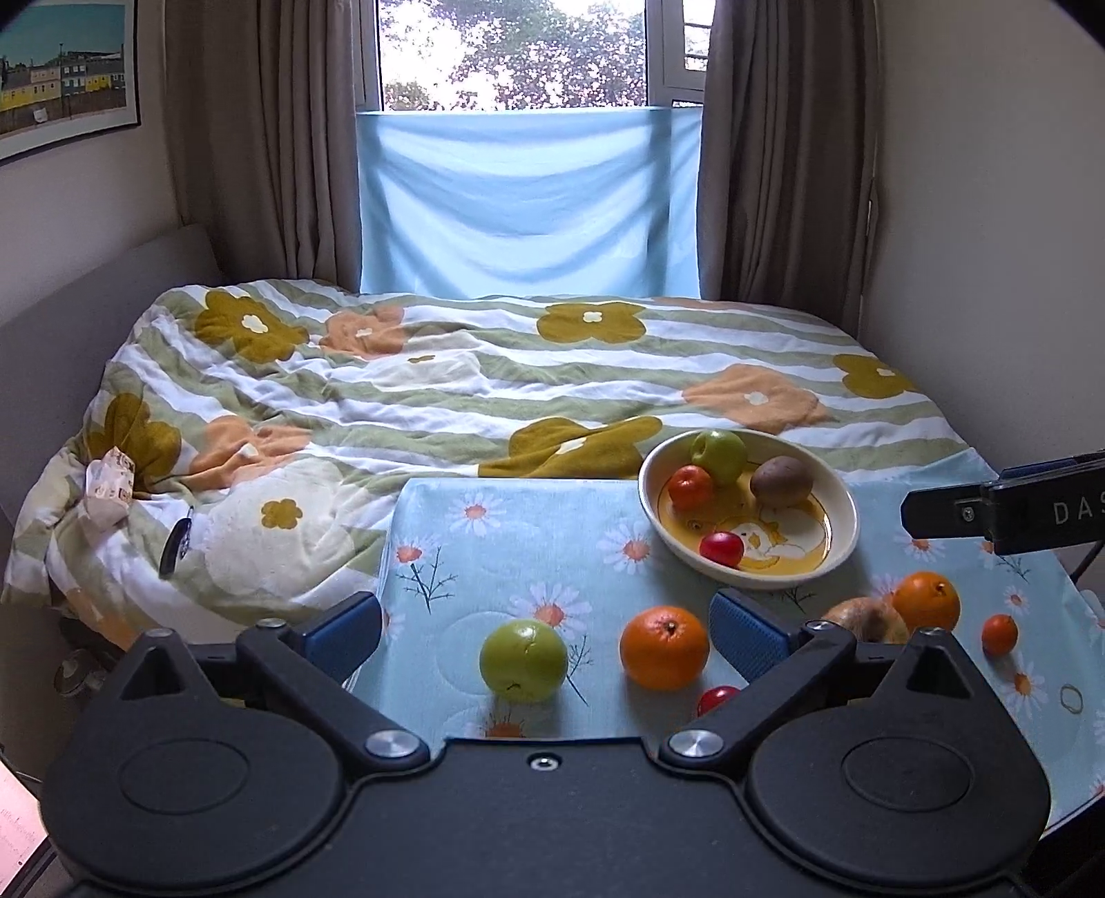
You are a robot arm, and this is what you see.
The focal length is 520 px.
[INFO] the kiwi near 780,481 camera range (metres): 0.418
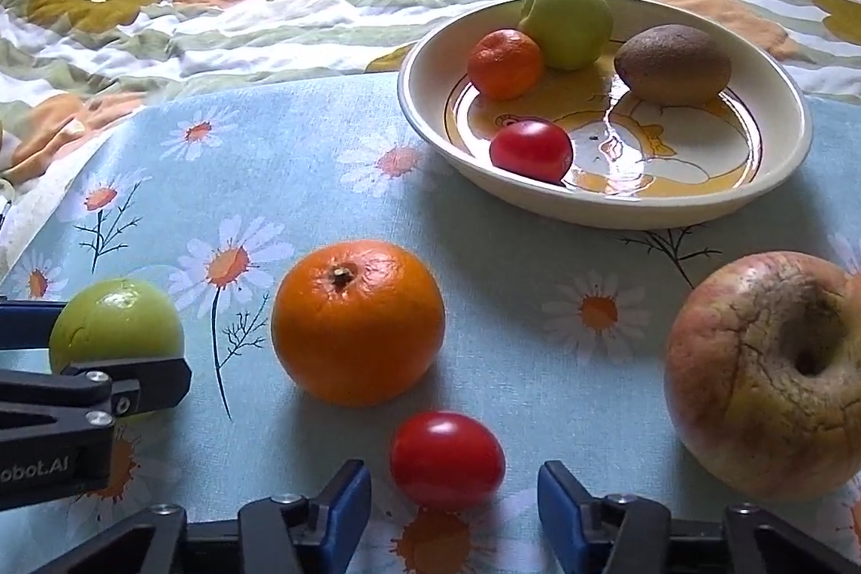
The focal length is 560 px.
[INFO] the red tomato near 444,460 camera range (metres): 0.151
